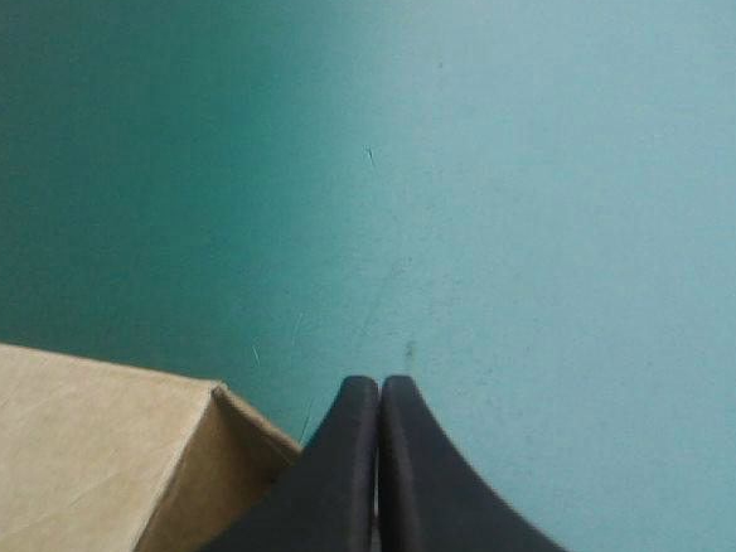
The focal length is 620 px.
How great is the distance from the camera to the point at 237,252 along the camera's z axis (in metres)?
0.41

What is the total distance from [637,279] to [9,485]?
32.8 centimetres

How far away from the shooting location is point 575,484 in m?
0.33

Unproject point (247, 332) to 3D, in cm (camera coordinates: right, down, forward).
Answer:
(-7.5, 3.5, 39.1)

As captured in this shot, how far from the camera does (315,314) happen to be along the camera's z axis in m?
0.39

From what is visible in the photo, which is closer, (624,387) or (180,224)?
(624,387)

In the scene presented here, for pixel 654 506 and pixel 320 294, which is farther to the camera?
pixel 320 294

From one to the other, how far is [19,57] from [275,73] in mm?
226

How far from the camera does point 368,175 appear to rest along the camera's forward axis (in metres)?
0.43

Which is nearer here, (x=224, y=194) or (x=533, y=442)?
(x=533, y=442)

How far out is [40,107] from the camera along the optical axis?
1.619 ft

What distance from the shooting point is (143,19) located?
52.2 cm

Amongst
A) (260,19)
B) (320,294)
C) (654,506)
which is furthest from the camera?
(260,19)

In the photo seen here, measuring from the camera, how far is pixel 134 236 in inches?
16.98

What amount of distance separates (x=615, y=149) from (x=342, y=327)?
214 millimetres

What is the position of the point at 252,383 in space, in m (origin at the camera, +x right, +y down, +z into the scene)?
(-0.069, 0.065, 0.377)

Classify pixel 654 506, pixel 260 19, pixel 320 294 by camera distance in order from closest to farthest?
1. pixel 654 506
2. pixel 320 294
3. pixel 260 19

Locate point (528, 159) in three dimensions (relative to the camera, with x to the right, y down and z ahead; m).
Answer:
(0.108, -0.078, 0.415)

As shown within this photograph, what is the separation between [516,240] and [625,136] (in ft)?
0.35

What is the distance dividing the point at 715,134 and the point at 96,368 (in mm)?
392

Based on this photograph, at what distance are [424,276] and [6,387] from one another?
243mm

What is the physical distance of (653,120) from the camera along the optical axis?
0.41 m

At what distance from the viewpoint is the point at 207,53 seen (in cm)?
49.6
